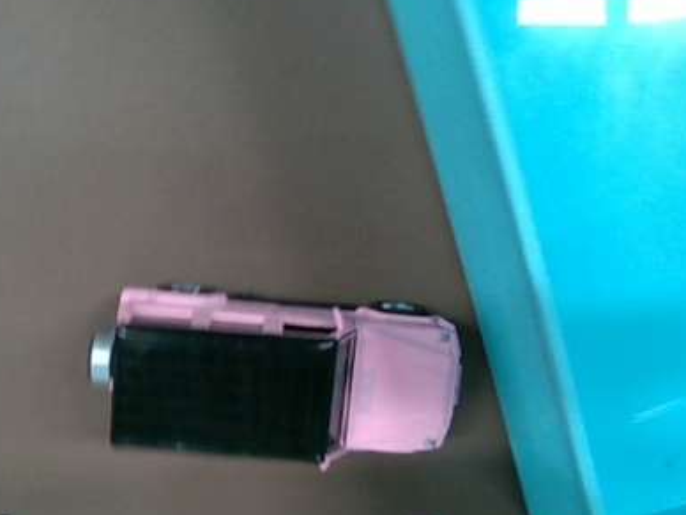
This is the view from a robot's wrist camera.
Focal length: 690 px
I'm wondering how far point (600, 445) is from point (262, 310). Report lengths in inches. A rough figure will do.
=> 6 in.
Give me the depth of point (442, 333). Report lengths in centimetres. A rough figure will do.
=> 25 cm.
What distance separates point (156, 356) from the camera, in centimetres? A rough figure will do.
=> 22 cm.
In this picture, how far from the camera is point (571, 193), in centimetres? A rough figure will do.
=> 27 cm.
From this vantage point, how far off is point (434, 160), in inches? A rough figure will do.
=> 10 in.
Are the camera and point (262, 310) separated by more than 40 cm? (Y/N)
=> N.
